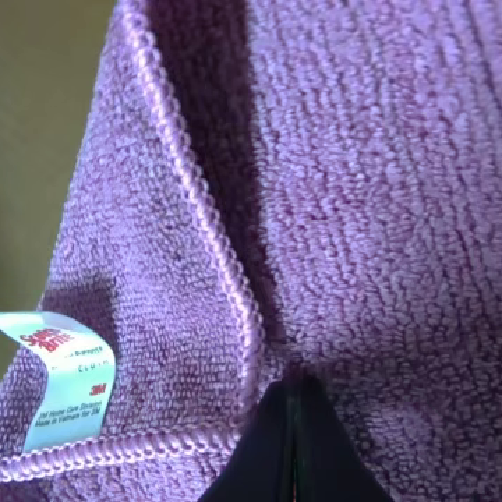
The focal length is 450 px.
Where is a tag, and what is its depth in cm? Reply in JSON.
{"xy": [74, 353], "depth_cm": 11.5}
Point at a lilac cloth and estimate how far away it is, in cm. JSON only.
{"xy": [467, 154], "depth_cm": 7.6}
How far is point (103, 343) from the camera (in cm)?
11.3
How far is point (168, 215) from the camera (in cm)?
9.7
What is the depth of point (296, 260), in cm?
8.9
